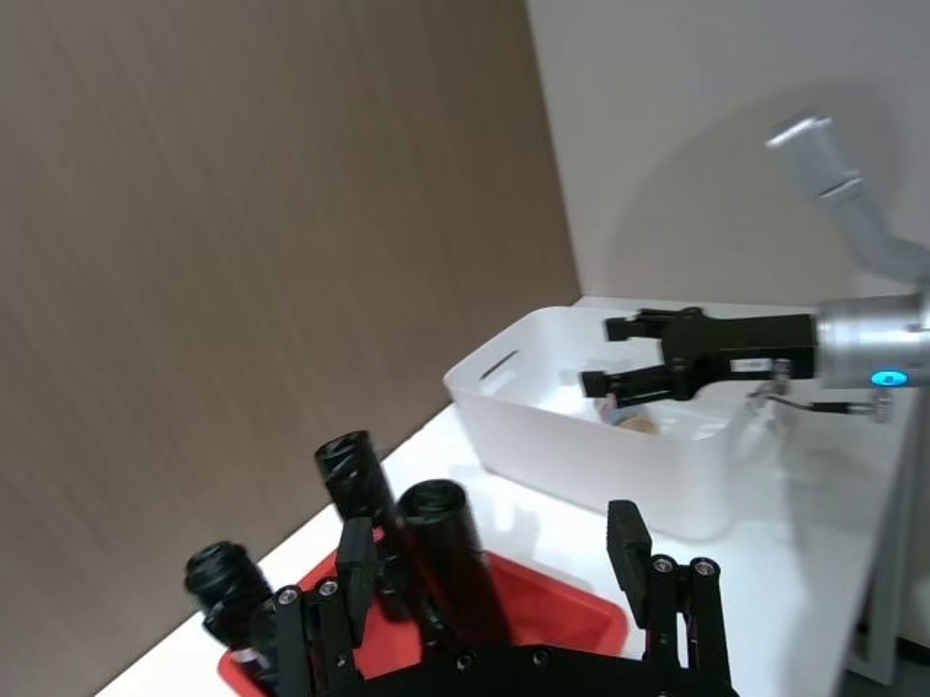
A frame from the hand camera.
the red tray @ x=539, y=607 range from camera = 41 cm
